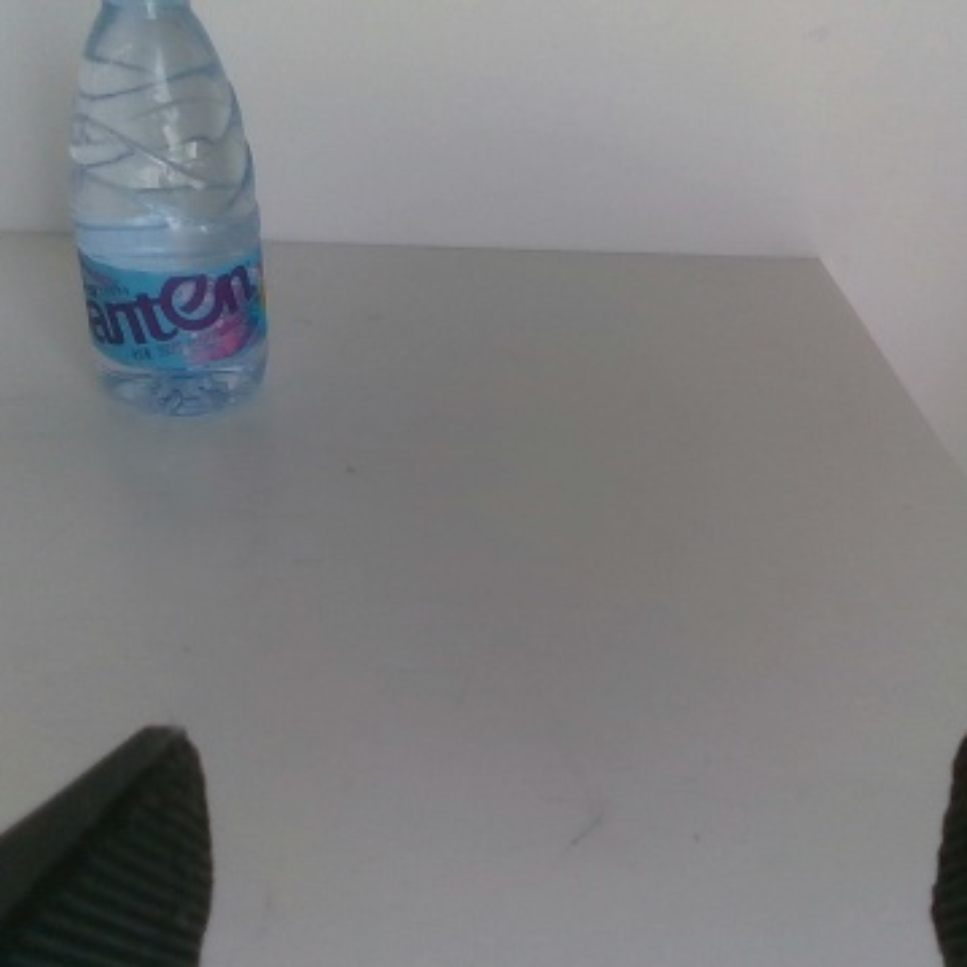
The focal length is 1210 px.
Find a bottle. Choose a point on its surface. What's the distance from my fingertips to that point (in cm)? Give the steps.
Where the fingertips would meet: at (575, 817), depth ≈ 11.9 cm
Bottle: at (162, 175), depth ≈ 42.7 cm
Forward = object depth - fingertip depth = 42.7 - 11.9 = 30.8 cm
Right of the fingertips ≈ -12.6 cm
Down from the fingertips ≈ -14.2 cm
Straight-line distance = sqrt(forward^2 + right^2 + down^2) = sqrt(30.8^2 + (-12.6)^2 + (-14.2)^2) = 36.2 cm
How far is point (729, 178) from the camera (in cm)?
63.6
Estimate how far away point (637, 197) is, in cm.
63.8
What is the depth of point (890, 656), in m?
0.369
